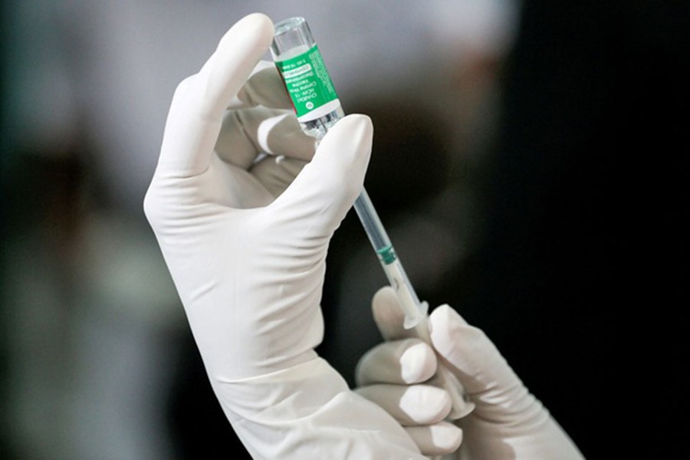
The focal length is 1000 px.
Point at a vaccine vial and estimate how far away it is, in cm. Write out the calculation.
Pixel: (306, 77)
Edges: (284, 20), (324, 135)
Apparent size = √((324 - 284)² + (135 - 20)²) = 122 px
True size ≈ 4.2 cm
Distance = focal length × true size / apparent size = 1000 × 4.2 / 122 = 34.4 cm
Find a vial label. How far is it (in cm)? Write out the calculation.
Pixel: (309, 85)
Edges: (297, 56), (320, 116)
Apparent size = √((320 - 297)² + (116 - 56)²) = 64 px
True size ≈ 2.2 cm
Distance = focal length × true size / apparent size = 1000 × 2.2 / 64 = 34.4 cm
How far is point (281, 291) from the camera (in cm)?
34.9
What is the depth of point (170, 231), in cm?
35.5
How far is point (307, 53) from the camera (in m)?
0.34
